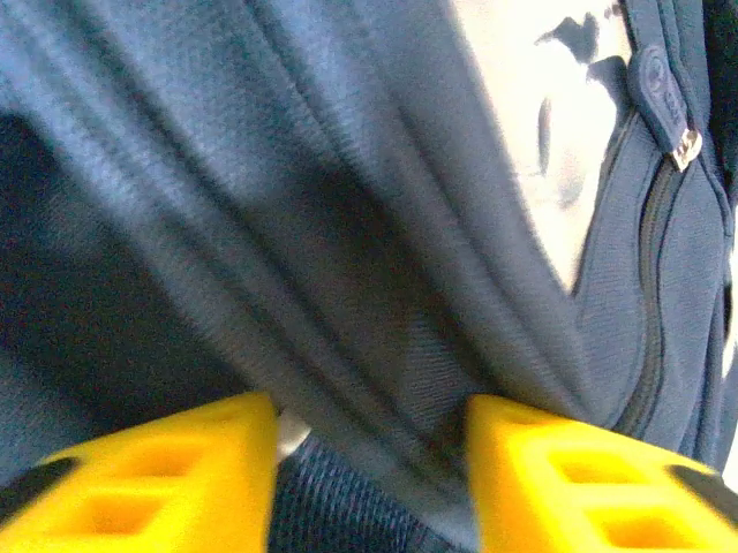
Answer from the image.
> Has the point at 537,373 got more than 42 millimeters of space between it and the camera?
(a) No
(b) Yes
b
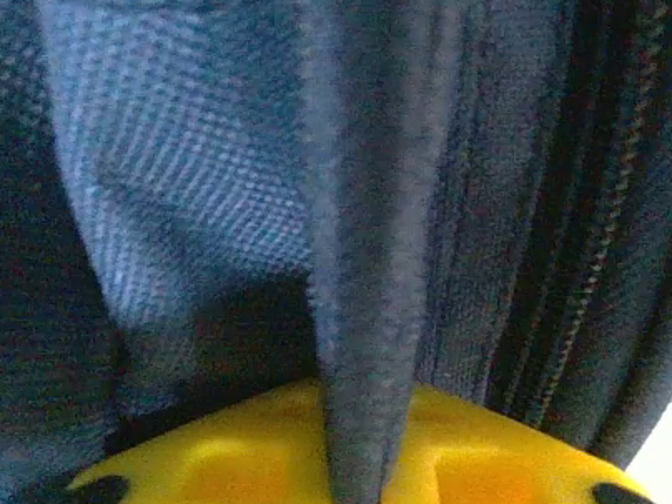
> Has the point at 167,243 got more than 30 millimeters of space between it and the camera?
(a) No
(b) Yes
b
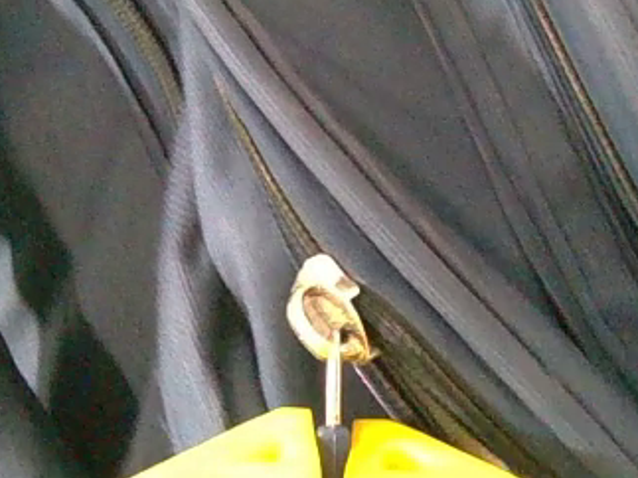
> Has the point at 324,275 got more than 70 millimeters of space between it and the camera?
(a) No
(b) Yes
b
